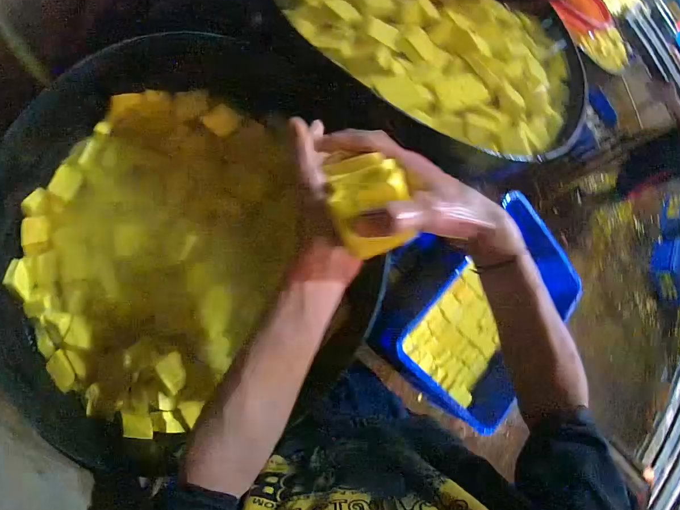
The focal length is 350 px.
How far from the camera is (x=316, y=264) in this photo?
0.271m

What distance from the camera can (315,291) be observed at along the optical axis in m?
0.276

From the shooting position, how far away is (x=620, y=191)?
1.811 metres

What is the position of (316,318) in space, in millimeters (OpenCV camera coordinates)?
(-19, 51, 283)

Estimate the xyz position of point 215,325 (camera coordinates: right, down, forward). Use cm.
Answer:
(-17.7, 9.9, 46.8)

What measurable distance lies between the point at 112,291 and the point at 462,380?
787mm

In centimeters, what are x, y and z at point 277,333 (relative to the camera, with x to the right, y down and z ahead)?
(-4.8, 6.1, 26.6)

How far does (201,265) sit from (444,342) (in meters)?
0.593

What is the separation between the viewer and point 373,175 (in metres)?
0.254

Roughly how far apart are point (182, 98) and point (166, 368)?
0.413m

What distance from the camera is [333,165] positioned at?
0.267 meters

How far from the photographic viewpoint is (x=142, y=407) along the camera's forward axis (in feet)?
1.352

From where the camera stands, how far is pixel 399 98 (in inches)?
16.22

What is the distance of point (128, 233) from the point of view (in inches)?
18.39

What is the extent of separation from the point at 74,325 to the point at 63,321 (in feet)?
0.074

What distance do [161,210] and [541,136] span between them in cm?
58.5

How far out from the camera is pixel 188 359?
17.68 inches
